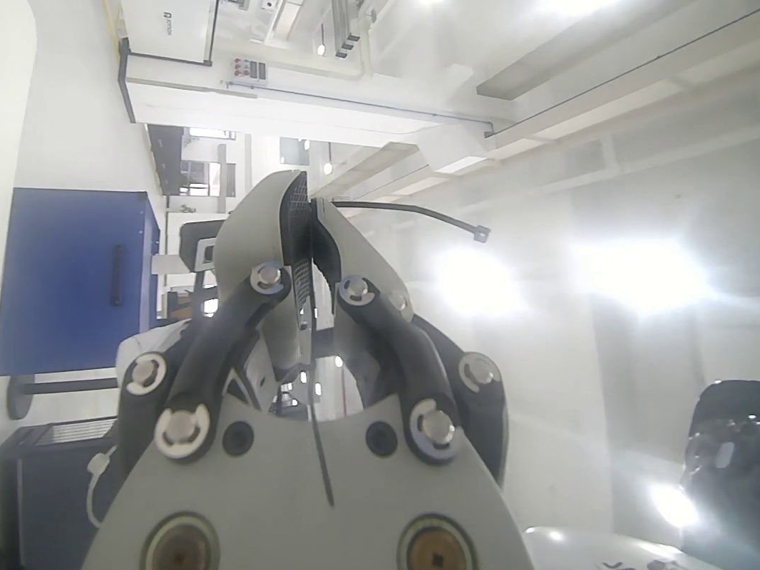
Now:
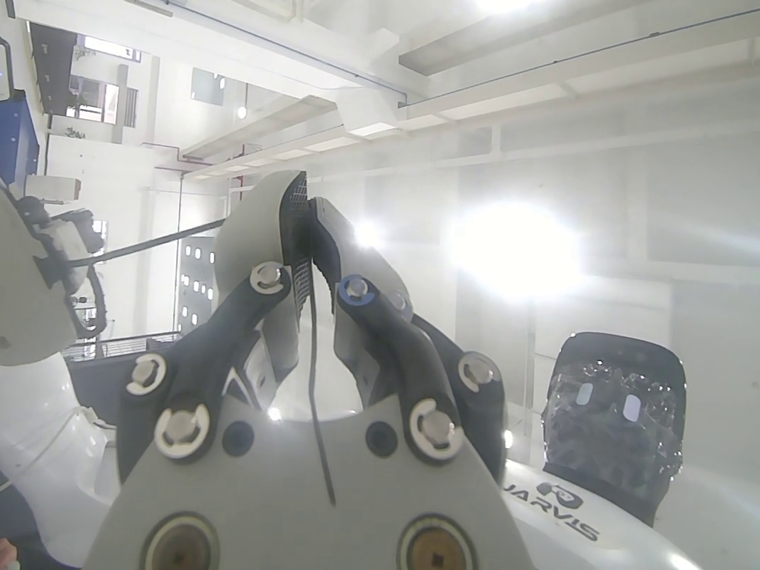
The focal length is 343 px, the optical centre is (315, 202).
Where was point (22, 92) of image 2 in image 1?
[144, 192]
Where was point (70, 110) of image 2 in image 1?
[183, 189]
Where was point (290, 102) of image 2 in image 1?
[372, 151]
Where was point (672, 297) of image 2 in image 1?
out of view
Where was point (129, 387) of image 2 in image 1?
on the gripper
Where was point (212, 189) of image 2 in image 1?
hidden
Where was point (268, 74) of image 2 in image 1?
[347, 130]
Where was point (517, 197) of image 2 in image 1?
[650, 213]
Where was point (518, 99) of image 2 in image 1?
[624, 104]
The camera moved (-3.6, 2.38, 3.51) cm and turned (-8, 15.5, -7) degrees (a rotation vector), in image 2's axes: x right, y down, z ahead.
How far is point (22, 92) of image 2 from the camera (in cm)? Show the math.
Match in image 1: (144, 192)
Lens distortion: too large to triangulate
Depth ≈ 65.3 cm
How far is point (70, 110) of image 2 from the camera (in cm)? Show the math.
Match in image 1: (183, 189)
Lens distortion: too large to triangulate
Depth ≈ 574.9 cm
